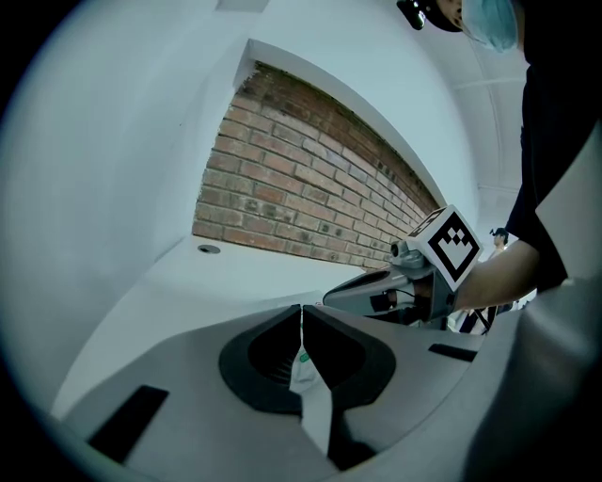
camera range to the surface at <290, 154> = 490 mm
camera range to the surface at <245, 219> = 493 mm
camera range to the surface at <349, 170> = 606 mm
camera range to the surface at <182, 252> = 303 mm
